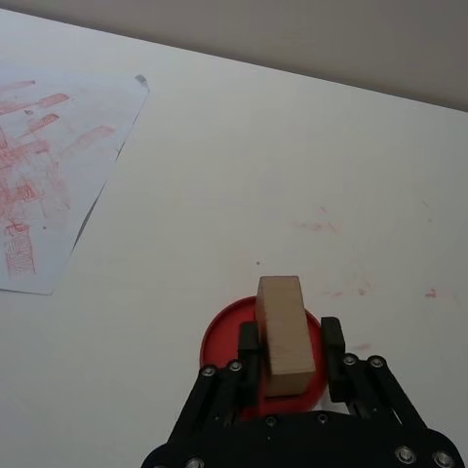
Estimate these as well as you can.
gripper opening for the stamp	0.02 meters.
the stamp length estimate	0.05 meters.
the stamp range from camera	0.16 meters.
